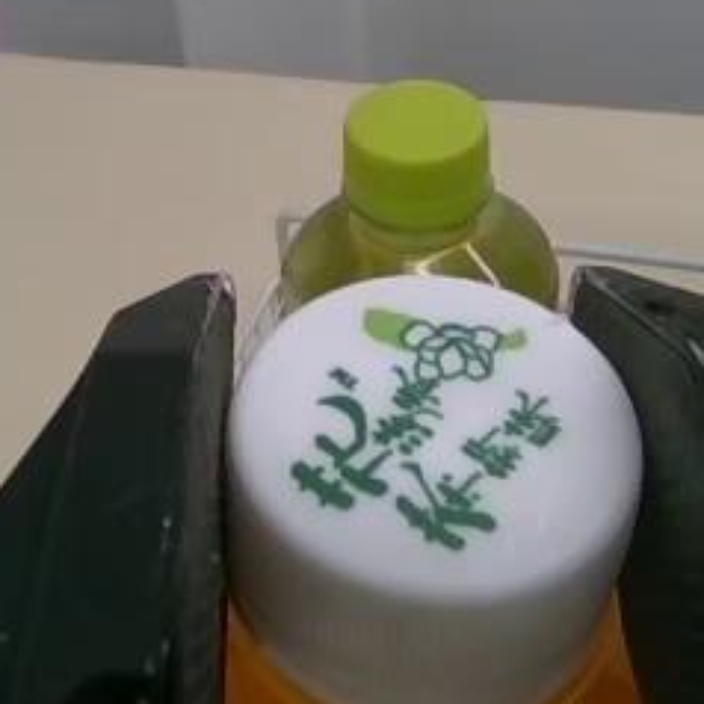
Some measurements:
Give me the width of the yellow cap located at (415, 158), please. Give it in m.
0.027 m.
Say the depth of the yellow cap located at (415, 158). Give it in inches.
8.7 in.
